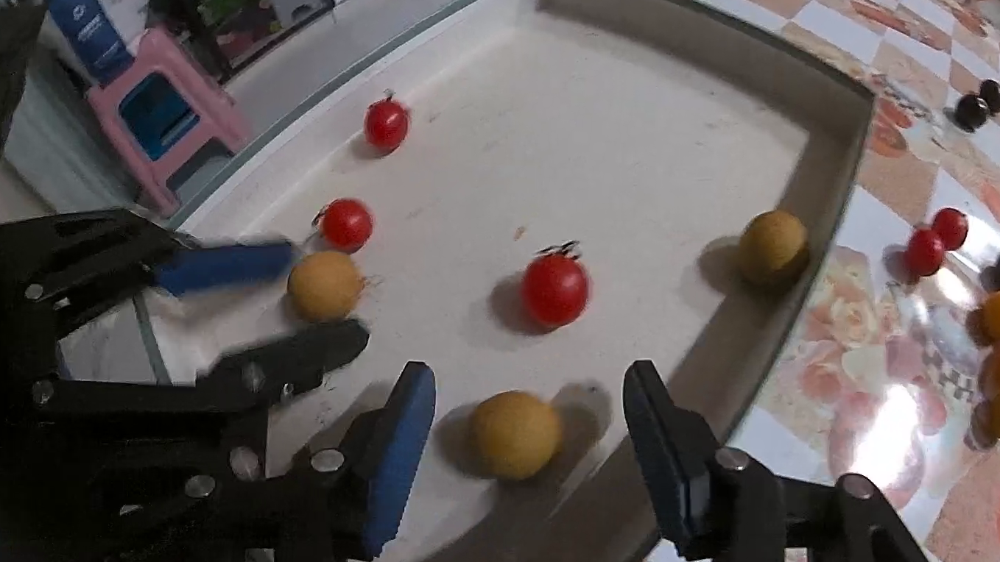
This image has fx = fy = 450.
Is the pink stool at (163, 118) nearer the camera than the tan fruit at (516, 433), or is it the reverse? tan fruit
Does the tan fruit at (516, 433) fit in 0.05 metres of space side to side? yes
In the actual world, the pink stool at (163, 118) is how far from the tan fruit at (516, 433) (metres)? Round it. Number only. 1.47
